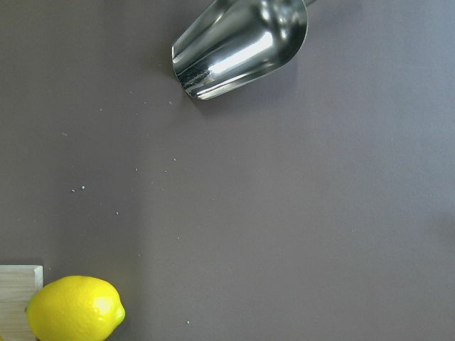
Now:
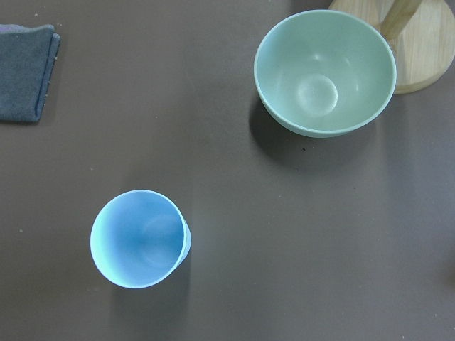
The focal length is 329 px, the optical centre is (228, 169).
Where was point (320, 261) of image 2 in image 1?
[32, 46]
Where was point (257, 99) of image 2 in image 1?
out of view
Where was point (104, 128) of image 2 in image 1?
out of view
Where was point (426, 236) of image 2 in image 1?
[132, 26]
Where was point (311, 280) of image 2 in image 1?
[23, 62]
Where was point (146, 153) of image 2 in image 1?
out of view
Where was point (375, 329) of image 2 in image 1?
[77, 103]
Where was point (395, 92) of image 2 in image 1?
out of view
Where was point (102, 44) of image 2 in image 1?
out of view
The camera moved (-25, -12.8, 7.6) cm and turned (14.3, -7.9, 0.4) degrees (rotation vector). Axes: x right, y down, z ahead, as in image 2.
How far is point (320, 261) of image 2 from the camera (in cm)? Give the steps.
Same point in image 1: (32, 46)
Lens distortion: small
Without the rotation = (32, 46) rotated by (-14.3, 7.9, -0.4) degrees = (97, 139)
Disparity in x = 97 - 320 = -223 px
Pixels from centre = 97 - 228 = -131 px
Depth = (focal length · move right - pixels from centre · move ahead) / disparity = (329 · (-25) - (-131) · 7.6) / (-223) = (-8225 - (-995.6)) / (-223) = -7229.4 / (-223) = 32.4 cm
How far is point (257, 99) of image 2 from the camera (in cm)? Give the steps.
Same point in image 1: out of view, so can't triangulate
Depth by eye ≈ 37.4 cm
